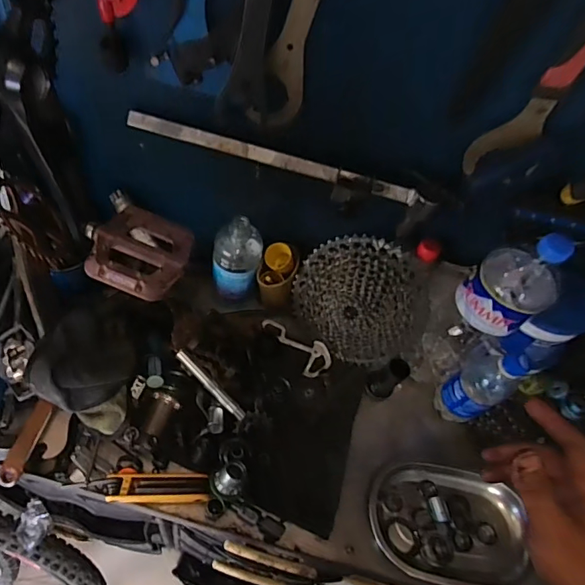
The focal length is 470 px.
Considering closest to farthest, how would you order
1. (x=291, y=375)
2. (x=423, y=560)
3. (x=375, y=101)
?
(x=375, y=101) → (x=423, y=560) → (x=291, y=375)

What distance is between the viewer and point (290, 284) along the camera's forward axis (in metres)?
0.744

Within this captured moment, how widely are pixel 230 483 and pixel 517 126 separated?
1.684 feet

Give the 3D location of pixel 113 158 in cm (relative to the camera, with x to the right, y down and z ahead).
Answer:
(-25.9, -18.6, 65.5)

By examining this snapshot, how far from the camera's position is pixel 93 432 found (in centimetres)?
56.9

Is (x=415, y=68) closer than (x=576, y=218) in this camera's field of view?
Yes

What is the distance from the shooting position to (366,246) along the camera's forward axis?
693 mm

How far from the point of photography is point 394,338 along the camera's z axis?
0.718 meters

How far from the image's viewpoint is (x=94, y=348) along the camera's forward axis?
56.6 cm

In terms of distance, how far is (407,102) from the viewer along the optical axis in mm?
554

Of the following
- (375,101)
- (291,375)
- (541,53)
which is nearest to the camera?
(541,53)

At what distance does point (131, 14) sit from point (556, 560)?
2.032 feet

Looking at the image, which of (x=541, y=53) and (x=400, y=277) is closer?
(x=541, y=53)

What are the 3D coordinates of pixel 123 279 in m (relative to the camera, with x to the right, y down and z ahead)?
(-0.170, -0.011, 0.446)

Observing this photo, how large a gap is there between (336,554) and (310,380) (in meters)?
0.244

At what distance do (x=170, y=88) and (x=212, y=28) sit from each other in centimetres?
8.3

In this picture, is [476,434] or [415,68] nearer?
[415,68]

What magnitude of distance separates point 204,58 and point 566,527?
544 millimetres

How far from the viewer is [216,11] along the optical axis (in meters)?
0.497

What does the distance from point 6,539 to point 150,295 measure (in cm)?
60.8

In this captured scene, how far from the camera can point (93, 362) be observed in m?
0.551

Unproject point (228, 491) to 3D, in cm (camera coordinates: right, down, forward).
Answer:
(-8.5, 25.6, 57.0)

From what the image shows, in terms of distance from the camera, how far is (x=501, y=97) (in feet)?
1.762
